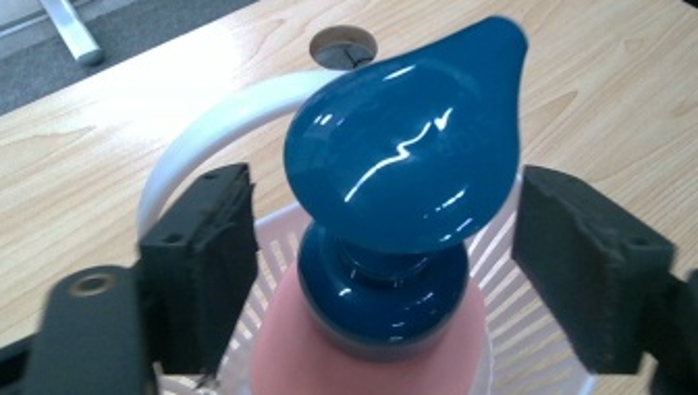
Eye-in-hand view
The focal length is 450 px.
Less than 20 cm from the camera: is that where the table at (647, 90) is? No.
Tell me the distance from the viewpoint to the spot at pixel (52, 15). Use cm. 131.1 cm.
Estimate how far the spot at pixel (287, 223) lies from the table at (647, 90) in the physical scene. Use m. 0.285 m.
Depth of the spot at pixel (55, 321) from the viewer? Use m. 0.063 m.
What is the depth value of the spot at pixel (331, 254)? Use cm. 8.6 cm.
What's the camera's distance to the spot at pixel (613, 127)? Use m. 0.286 m.
